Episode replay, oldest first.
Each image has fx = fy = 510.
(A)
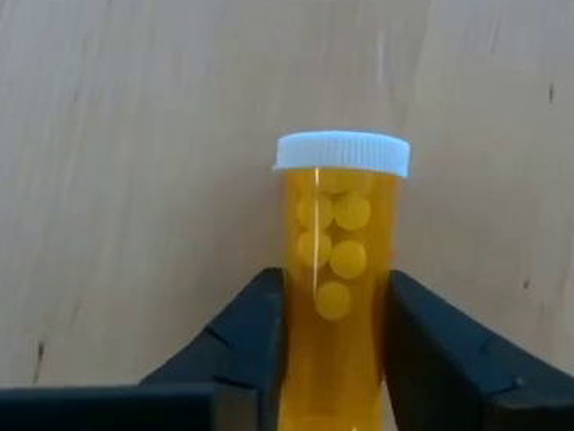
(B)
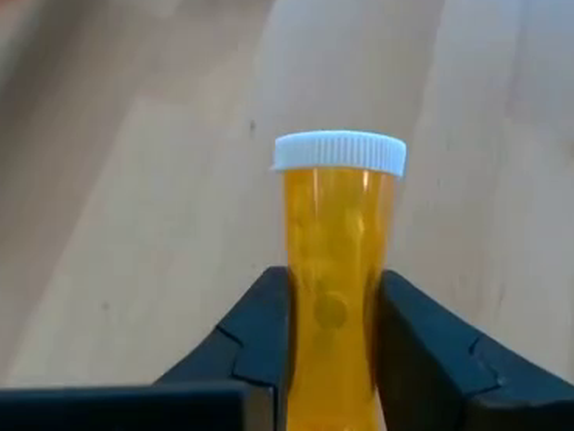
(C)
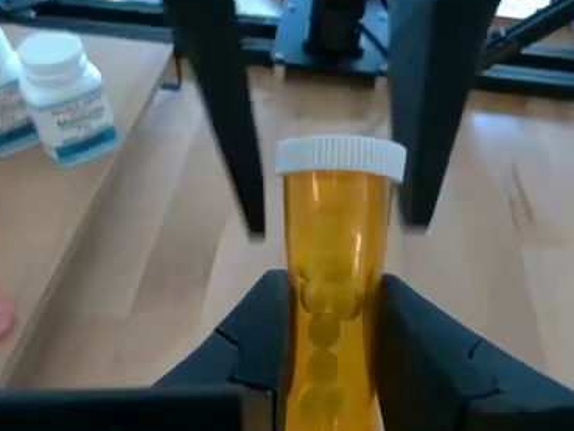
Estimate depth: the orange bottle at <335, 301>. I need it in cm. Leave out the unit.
10.2
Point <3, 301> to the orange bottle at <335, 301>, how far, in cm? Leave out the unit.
24.3
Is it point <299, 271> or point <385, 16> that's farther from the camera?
point <385, 16>
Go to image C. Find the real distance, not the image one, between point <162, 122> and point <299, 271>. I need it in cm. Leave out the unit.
42.2
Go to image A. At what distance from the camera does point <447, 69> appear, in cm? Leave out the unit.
12.1
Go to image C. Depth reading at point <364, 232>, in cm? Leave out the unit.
10.4
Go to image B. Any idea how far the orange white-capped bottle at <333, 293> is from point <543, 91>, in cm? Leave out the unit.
25.1
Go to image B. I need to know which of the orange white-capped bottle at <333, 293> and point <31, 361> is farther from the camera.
point <31, 361>
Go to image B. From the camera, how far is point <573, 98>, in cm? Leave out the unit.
29.1
